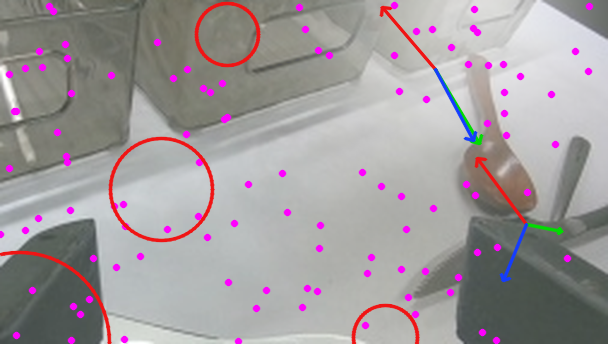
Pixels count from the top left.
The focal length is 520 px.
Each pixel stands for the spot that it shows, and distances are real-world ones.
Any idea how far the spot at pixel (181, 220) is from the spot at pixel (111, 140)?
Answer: Approx. 5.3 centimeters
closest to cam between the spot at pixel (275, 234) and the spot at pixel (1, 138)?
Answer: The spot at pixel (1, 138)
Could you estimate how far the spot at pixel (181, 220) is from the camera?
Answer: Approx. 23.3 centimeters
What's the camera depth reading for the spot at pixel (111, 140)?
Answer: Approx. 24.4 centimeters
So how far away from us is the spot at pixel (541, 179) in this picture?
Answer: Approx. 34.2 centimeters
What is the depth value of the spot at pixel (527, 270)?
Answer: Approx. 8.4 centimeters
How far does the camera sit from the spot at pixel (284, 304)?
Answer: Approx. 21.7 centimeters
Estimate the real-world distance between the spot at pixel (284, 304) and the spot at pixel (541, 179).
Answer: Approx. 20.4 centimeters
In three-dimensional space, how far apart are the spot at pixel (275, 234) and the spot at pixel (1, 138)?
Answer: Approx. 12.5 centimeters
